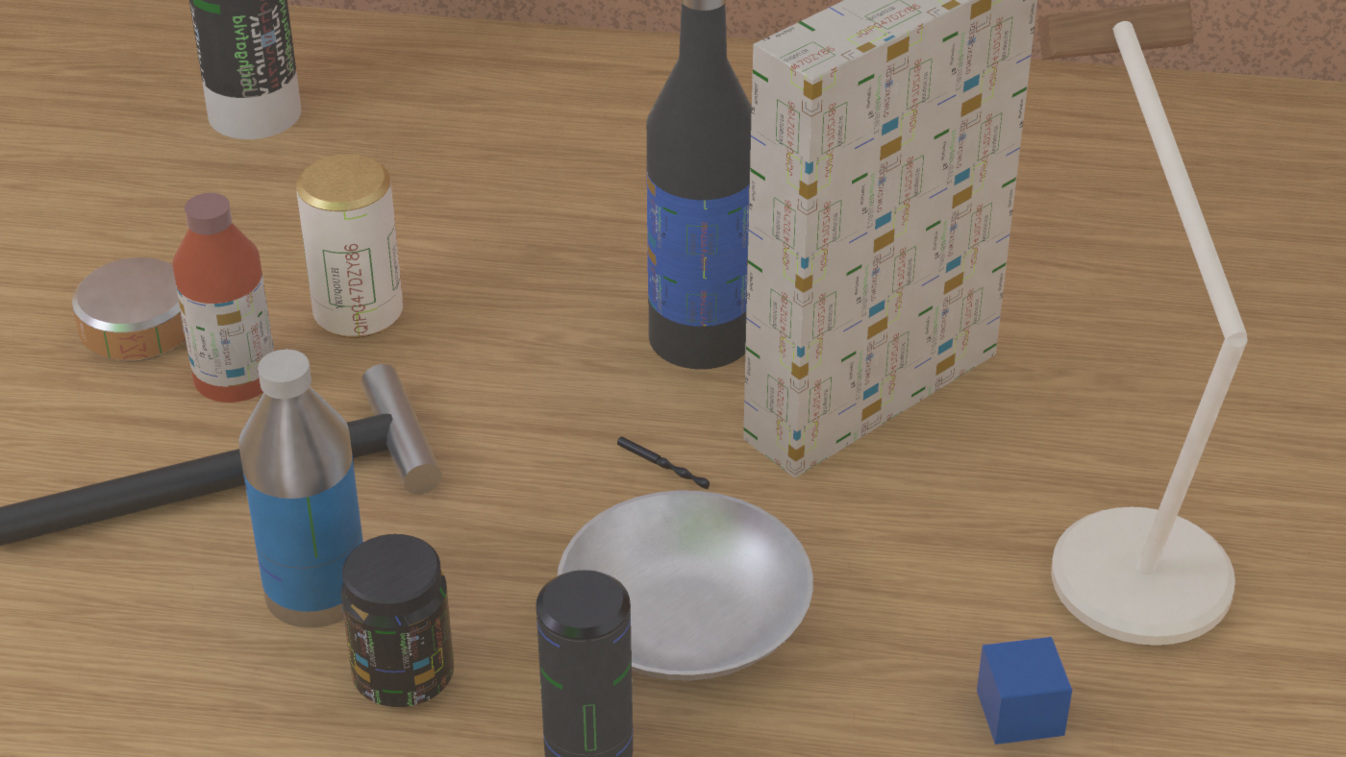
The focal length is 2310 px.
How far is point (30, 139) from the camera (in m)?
1.87
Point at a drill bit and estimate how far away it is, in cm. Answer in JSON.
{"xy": [660, 461], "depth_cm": 156.9}
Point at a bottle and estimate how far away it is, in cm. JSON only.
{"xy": [299, 493], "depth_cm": 138.3}
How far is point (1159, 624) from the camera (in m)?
1.44
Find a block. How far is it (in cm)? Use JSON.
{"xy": [1024, 690], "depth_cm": 136.2}
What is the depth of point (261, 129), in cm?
186.3
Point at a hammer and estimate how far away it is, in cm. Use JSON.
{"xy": [226, 471], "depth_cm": 153.8}
